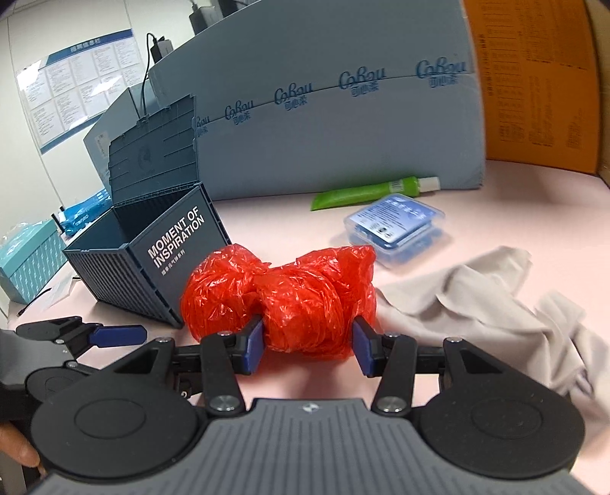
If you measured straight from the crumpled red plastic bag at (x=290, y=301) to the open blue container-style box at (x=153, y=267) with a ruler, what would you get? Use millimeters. 150 mm.
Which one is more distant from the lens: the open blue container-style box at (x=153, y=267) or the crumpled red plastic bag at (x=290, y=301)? The open blue container-style box.
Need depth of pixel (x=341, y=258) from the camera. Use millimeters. 146 mm.
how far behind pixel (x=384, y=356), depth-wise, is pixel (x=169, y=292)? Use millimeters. 137 mm.
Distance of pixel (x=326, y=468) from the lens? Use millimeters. 38 mm.
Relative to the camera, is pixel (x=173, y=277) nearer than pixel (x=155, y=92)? Yes.
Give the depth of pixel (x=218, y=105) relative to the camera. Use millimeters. 353 mm.
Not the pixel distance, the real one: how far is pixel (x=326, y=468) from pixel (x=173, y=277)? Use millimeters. 231 mm.
